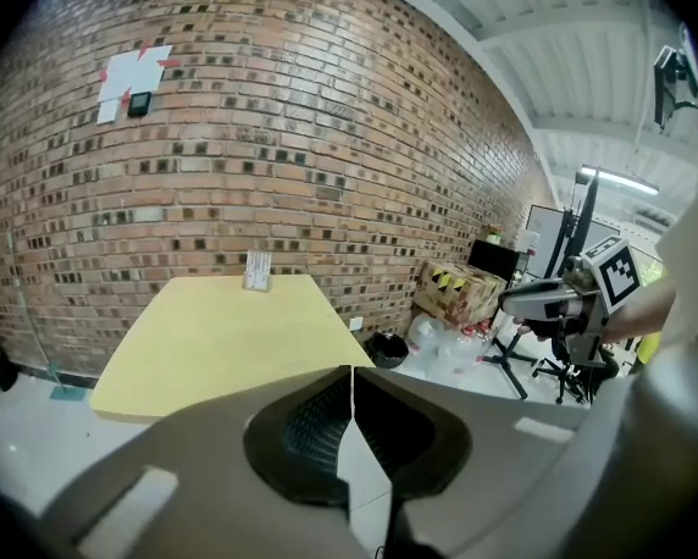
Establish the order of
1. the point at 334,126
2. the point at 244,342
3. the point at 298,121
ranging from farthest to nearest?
the point at 334,126 > the point at 298,121 > the point at 244,342

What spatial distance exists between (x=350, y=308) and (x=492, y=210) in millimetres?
1578

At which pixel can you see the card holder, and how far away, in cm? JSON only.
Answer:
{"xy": [258, 270], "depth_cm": 62.5}

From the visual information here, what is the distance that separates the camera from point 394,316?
4.269 feet

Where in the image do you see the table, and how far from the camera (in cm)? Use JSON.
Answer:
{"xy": [212, 339], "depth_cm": 37.8}

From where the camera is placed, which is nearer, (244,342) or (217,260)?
(244,342)

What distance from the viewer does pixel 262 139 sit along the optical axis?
559 millimetres

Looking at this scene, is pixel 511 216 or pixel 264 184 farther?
pixel 511 216

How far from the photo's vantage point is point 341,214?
82.7cm

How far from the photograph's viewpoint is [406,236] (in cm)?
105.4

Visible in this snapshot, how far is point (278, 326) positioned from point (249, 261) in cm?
29.0

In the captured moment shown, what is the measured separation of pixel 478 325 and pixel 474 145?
1320mm

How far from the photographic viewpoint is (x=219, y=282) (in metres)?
0.638

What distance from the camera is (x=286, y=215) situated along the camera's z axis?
72.2 centimetres

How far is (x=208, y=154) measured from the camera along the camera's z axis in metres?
0.494

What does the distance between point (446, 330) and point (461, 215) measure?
2.787 feet

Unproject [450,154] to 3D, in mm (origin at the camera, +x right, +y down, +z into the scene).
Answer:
(648, -800, 954)

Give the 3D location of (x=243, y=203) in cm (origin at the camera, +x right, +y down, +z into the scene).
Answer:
(-40.9, -29.7, 62.8)

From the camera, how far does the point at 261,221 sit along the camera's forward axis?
68.9cm
